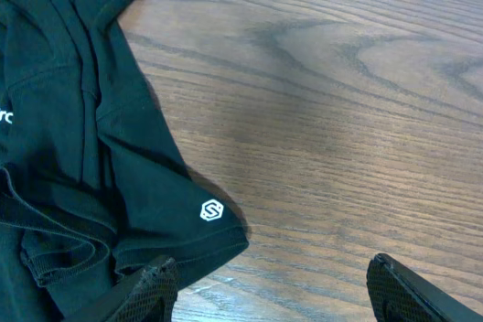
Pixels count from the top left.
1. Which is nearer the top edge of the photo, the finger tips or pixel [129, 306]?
the finger tips
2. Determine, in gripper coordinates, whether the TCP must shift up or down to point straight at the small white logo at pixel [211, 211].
down
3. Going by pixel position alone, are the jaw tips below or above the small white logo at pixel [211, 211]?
below
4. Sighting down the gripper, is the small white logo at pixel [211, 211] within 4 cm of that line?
no
